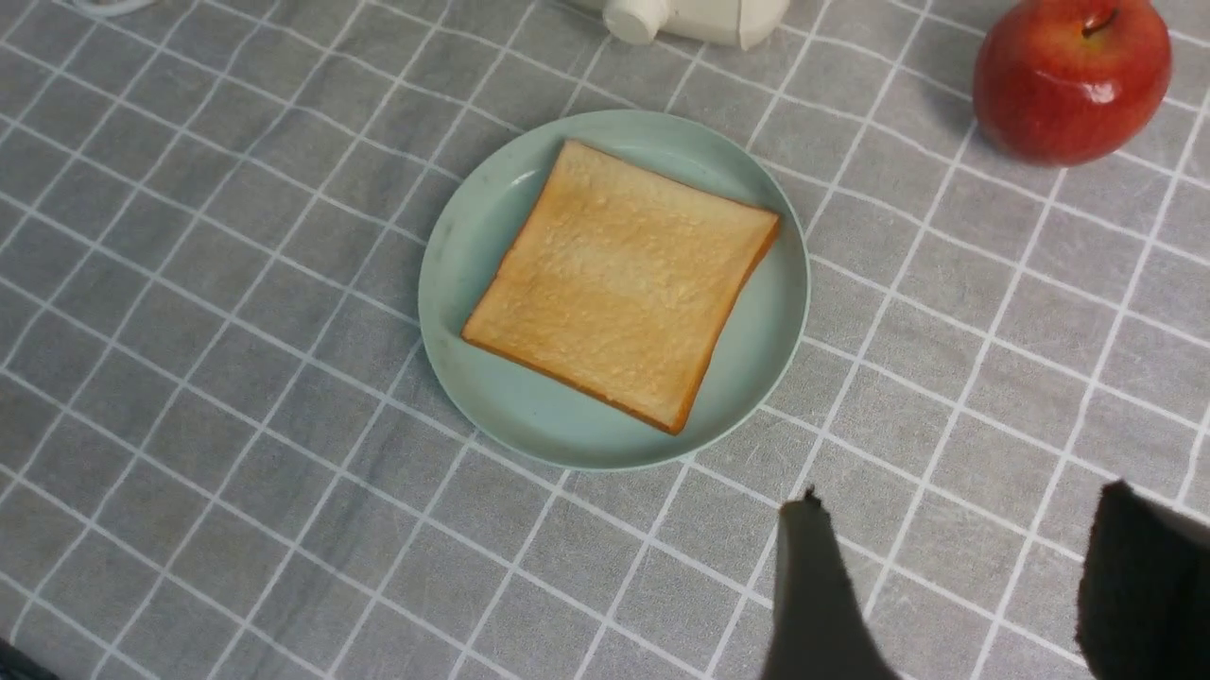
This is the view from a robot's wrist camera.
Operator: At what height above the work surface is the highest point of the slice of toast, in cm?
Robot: 3.8
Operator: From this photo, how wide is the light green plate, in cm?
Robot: 18.8
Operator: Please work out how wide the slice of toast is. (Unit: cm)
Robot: 10.4
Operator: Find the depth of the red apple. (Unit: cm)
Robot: 36.7
